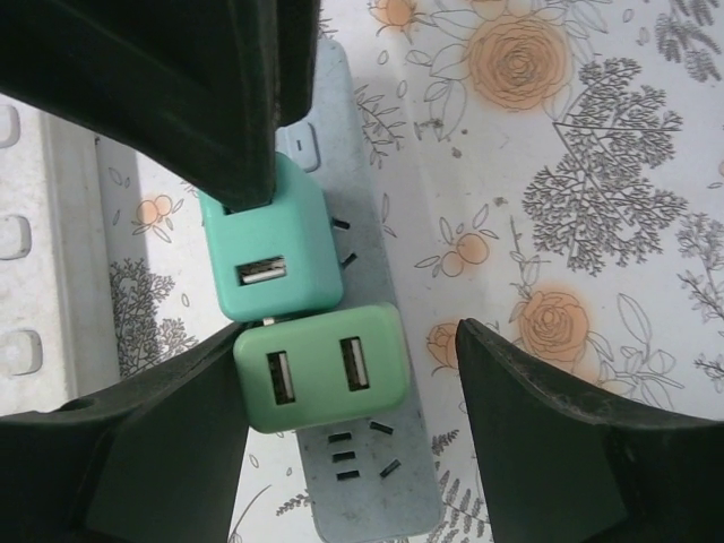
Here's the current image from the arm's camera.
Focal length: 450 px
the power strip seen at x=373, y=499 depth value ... 5.8 inches
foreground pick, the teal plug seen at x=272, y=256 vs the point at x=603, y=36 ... The teal plug seen at x=272, y=256
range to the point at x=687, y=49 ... 6.8 inches
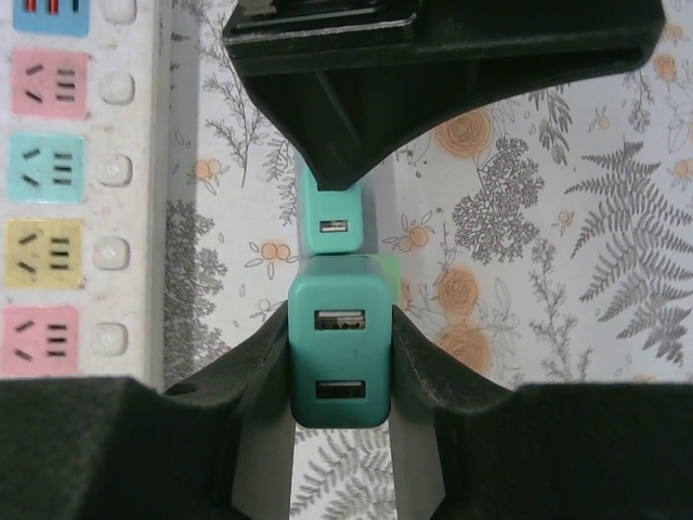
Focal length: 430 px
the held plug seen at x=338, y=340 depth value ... 4.4 inches
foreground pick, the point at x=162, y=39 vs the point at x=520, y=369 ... The point at x=162, y=39
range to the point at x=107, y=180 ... 8.2 inches
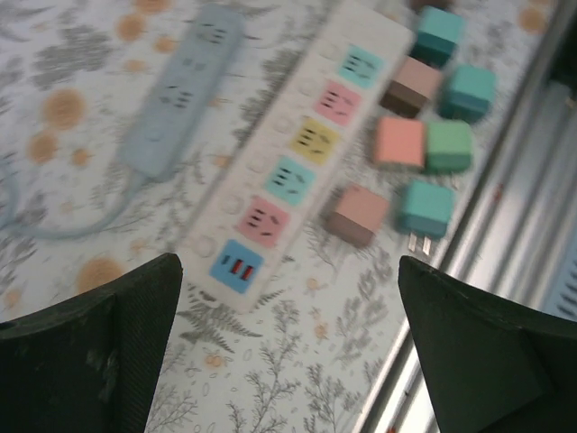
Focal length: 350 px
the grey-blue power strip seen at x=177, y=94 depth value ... 12.4 inches
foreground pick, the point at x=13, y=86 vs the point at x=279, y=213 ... The point at x=279, y=213
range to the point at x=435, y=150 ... 12.3 inches
